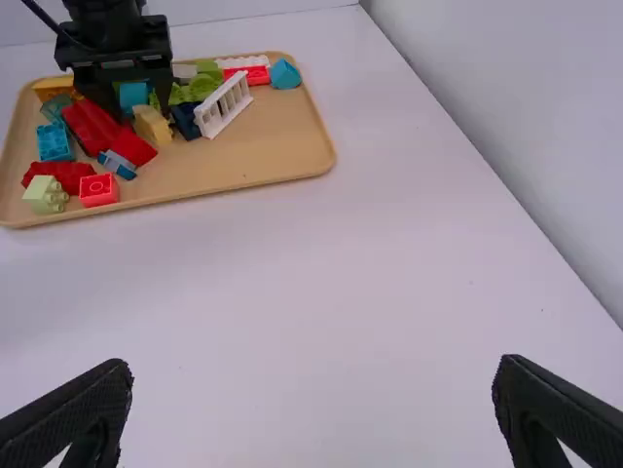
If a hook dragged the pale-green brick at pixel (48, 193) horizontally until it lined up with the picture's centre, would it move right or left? Right
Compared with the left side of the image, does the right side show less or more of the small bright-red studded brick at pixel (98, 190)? Less
